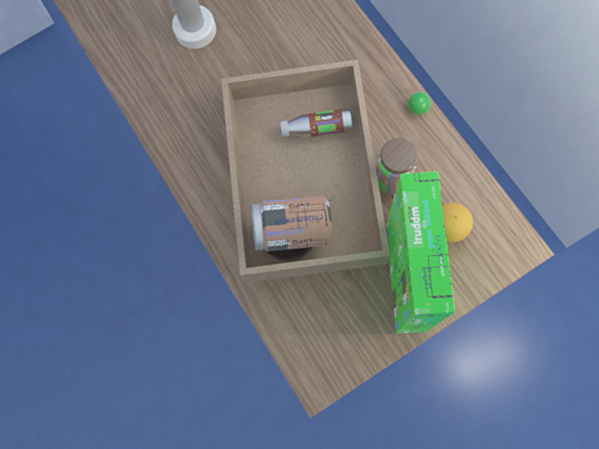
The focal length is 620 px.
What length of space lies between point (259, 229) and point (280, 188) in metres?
0.17

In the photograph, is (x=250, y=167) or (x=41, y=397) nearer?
(x=250, y=167)

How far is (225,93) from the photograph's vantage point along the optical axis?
45.78 inches

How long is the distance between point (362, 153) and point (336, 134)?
0.06 metres

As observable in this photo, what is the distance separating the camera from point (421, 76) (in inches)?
79.29

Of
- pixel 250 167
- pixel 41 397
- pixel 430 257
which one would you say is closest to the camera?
pixel 430 257

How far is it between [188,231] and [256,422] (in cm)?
61.0

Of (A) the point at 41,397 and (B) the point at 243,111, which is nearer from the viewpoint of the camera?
(B) the point at 243,111

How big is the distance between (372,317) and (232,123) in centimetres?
44.1

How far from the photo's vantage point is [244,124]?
4.012ft

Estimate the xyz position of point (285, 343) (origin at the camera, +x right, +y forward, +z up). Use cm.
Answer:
(-2.5, 111.0, -21.3)

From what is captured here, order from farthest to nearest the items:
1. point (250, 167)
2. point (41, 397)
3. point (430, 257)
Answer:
point (41, 397)
point (250, 167)
point (430, 257)

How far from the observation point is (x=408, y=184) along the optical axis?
2.860ft

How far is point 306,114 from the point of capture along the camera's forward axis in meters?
1.18

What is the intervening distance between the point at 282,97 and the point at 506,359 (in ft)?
3.42

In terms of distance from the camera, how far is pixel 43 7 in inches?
82.48

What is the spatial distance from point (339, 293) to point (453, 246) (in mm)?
227

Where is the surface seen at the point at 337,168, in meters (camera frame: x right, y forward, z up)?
(0.073, 1.186, 0.107)

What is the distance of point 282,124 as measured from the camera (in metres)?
1.18

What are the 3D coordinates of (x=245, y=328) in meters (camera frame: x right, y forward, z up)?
(-0.160, 1.839, -0.308)

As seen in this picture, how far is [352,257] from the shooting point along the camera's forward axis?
42.00 inches

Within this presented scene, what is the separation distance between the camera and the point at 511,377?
175.5 centimetres
